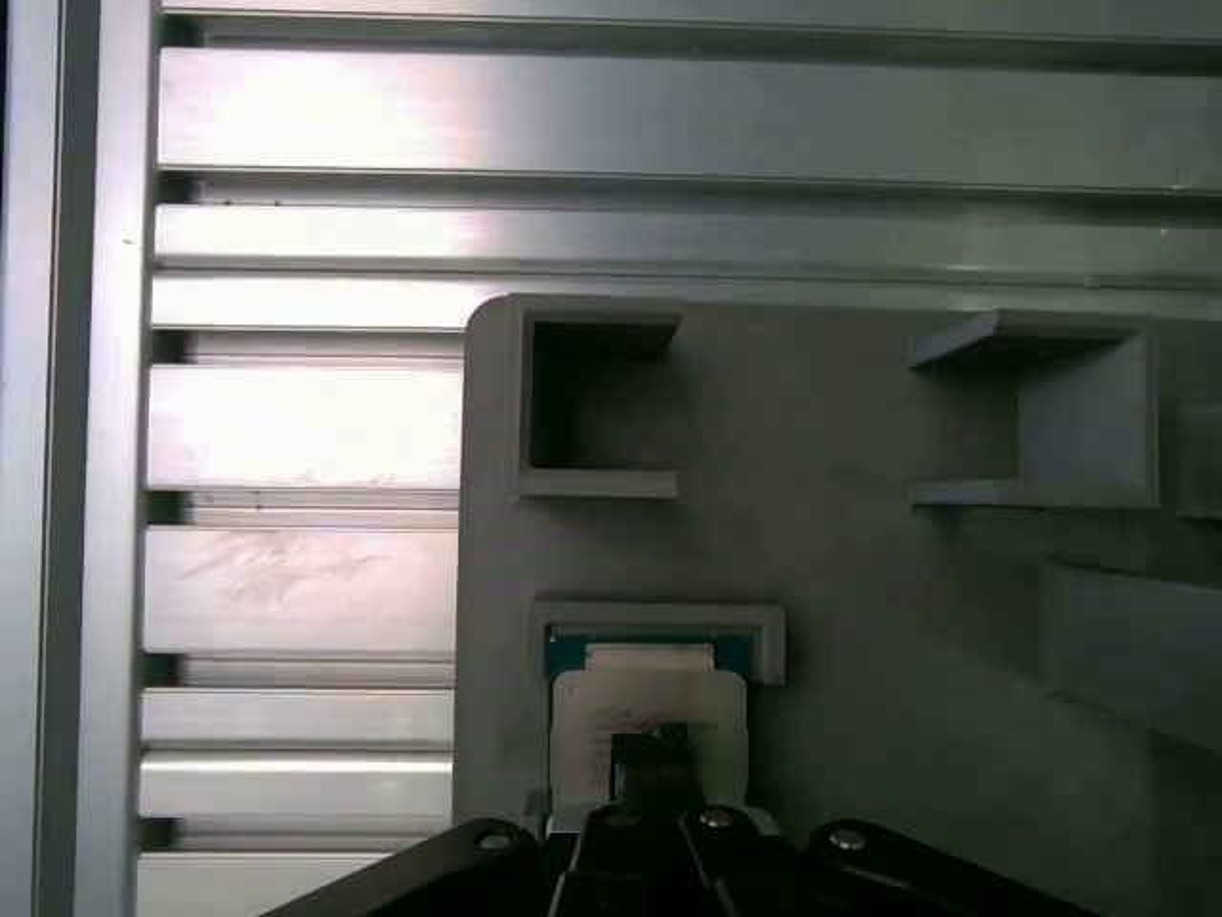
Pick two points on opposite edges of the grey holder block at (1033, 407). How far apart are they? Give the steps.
Actual size ≈ 3.8 cm
Endpoints: (1033, 314), (1033, 507)
Size in pixels = 507 - 314 = 193 px
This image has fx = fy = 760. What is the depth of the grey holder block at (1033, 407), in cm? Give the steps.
Depth = focal length * actual size / size in pixels = 760 * 3.8 / 193 = 15.0 cm
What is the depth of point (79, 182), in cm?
18.7
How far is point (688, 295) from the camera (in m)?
0.192
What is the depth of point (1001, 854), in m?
0.181
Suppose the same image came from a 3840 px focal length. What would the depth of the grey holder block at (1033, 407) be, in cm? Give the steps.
Depth = focal length * actual size / size in pixels = 3840 * 3.8 / 193 = 75.6 cm
